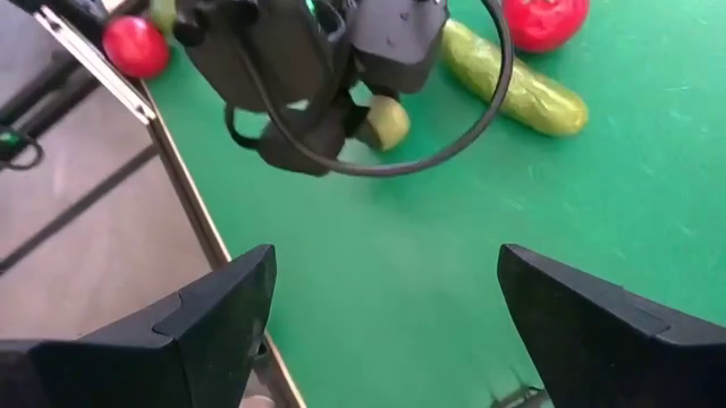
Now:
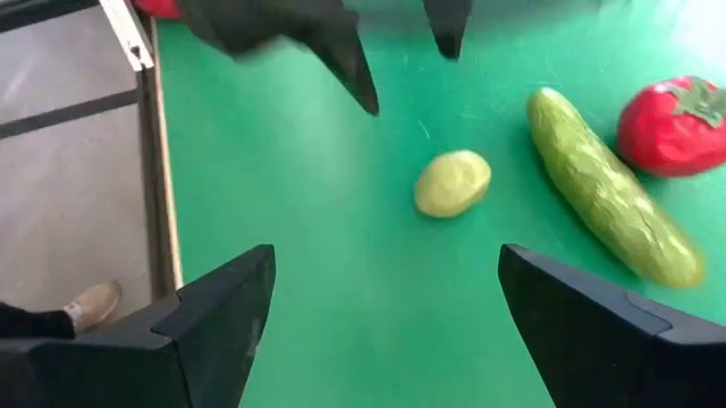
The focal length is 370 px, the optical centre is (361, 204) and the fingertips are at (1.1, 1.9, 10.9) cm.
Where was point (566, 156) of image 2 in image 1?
[463, 64]
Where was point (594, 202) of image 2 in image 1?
[492, 90]
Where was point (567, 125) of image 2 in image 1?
[459, 40]
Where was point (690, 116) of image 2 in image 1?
[536, 1]
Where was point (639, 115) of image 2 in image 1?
[505, 13]
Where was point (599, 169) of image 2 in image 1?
[489, 65]
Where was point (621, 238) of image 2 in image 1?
[518, 109]
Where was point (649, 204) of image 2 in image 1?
[530, 76]
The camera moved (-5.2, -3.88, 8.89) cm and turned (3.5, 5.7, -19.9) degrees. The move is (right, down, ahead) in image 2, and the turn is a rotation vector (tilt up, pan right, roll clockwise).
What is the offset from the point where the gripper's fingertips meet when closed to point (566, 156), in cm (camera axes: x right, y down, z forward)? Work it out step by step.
In image 1: (463, 64)
Lens distortion: small
Corrected for the turn = (463, 64) rotated by (-3.5, -5.7, 19.9) degrees = (459, 127)
Shift in x = 459 - 566 = -107 px
Pixels from centre = 459 - 361 = 98 px
Depth = (focal length * move right - pixels from centre * move ahead) / shift = (370 * (-5.2) - 98 * 8.89) / (-107) = (-1924 - 871.22) / (-107) = -2795.22 / (-107) = 26.1 cm
Right of the camera = (x - centre x) * depth / focal length = (566 - 361) * 26.1 / 370 = 14.5 cm
Down from the camera = (y - centre y) * depth / focal length = (156 - 204) * 26.1 / 370 = -3.4 cm
From the fingertips = (right, down, depth) - fingertips = (14.5, -3.4, 26.1) - (1.1, 1.9, 10.9) = (13.4, -5.3, 15.2) cm
Between the fingers? no
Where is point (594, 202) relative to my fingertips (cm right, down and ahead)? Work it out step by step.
In image 1: (492, 90)
Lens distortion: small
Corrected for the turn = (492, 90) rotated by (-3.5, -5.7, 19.9) degrees = (477, 160)
Shift in x = 477 - 594 = -117 px
Pixels from centre = 477 - 361 = 116 px
Depth = (focal length * move right - pixels from centre * move ahead) / shift = (370 * (-5.2) - 116 * 8.89) / (-117) = (-1924 - 1031.24) / (-117) = -2955.24 / (-117) = 25.3 cm
Right of the camera ~ 16.2 cm
Down from the camera ~ -0.1 cm
From the fingertips = (right, down, depth) - fingertips = (16.2, -0.1, 25.3) - (1.1, 1.9, 10.9) = (15.1, -2.0, 14.4) cm
Between the fingers? no
